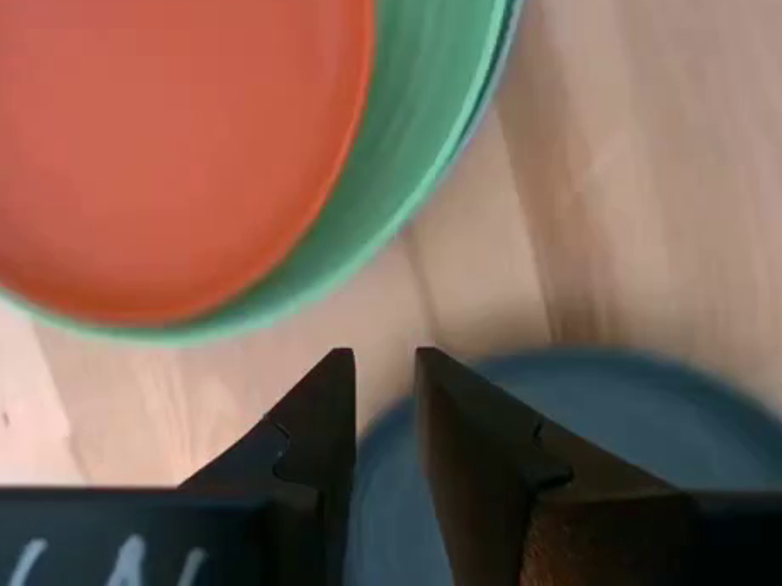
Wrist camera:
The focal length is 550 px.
To turn away from the orange plate at column 116, row 111, should the wrist camera pan left or right?

right

Pulling the orange plate at column 116, row 111 toward the side edge of the photo it's farthest from: left or right?

right

